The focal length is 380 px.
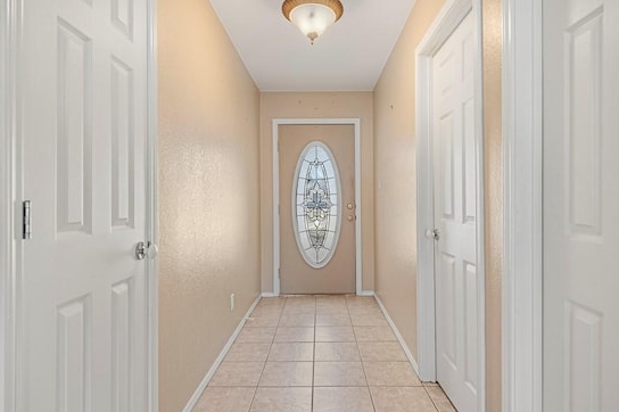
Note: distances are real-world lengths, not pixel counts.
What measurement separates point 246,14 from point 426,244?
1986mm

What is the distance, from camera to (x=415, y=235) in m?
2.46

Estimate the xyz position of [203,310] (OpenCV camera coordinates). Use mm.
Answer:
(-638, 627, 2326)

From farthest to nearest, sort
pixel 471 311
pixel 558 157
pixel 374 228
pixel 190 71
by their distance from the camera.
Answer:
pixel 374 228, pixel 190 71, pixel 471 311, pixel 558 157

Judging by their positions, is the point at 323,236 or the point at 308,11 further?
the point at 323,236

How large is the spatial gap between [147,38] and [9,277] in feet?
3.62

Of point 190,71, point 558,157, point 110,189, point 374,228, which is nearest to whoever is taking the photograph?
point 558,157

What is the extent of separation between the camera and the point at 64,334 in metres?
1.12

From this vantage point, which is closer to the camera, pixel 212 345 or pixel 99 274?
pixel 99 274

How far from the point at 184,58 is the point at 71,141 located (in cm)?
108

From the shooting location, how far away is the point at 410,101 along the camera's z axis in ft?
8.54

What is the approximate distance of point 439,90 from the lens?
2188mm

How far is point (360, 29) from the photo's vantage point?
9.41ft

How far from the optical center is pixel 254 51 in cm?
333

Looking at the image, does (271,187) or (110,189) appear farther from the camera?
(271,187)

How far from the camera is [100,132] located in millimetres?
1292

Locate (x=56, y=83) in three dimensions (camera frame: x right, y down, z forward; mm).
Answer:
(-698, -339, 1078)

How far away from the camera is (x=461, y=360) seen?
1929 mm

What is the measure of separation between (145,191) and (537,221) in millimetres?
1456

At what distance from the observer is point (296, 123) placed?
14.9 ft

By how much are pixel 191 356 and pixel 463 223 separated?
1603 millimetres

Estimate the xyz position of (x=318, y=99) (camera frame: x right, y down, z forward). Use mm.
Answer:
(107, -1263, 4511)

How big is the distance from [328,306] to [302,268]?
68cm
